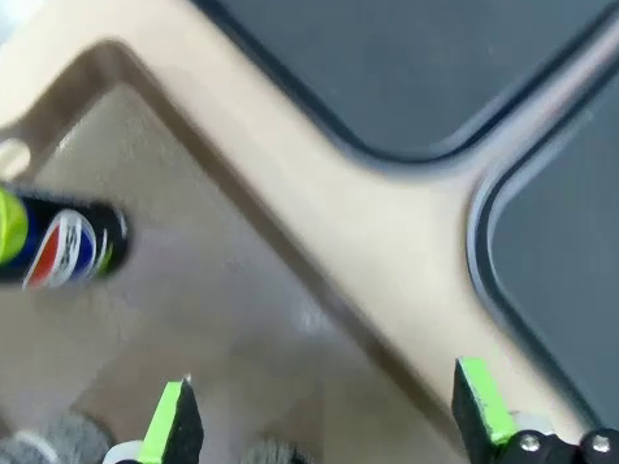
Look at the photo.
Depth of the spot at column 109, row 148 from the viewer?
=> 27.7 centimeters
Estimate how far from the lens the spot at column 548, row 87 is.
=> 24.6 centimeters
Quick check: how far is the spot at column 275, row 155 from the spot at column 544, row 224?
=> 15.9 centimeters
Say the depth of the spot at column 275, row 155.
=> 26.6 centimeters
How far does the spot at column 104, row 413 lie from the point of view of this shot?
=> 27.2 centimeters
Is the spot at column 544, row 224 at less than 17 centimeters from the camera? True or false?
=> False
